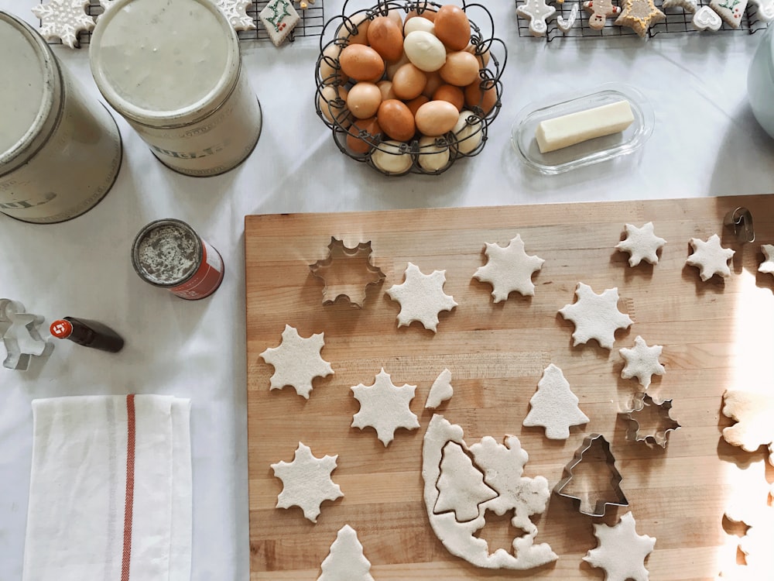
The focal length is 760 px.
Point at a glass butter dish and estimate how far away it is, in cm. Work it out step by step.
Location: (588, 146)
Endpoints: (514, 145), (652, 112)
Size in pixels = √((652 − 514)² + (145 − 112)²) = 142 px
Actual size ≈ 17.8 cm
Distance from the camera = focal length × actual size / size in pixels = 760 × 17.8 / 142 = 95.3 cm
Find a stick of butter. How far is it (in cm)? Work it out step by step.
Location: (583, 125)
Endpoints: (535, 139), (631, 111)
Size in pixels = √((631 − 535)² + (139 − 111)²) = 100 px
Actual size ≈ 12.0 cm
Distance from the camera = focal length × actual size / size in pixels = 760 × 12.0 / 100 = 91.2 cm
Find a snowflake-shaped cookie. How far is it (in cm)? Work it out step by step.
Location: (306, 482)
Endpoints: (301, 442), (312, 521)
Size in pixels = √((312 − 301)² + (521 − 442)²) = 80 px
Actual size ≈ 9.0 cm
Distance from the camera = focal length × actual size / size in pixels = 760 × 9.0 / 80 = 85.5 cm
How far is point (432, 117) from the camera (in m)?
0.853
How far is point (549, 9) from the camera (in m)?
0.961
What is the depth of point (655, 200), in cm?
91.8
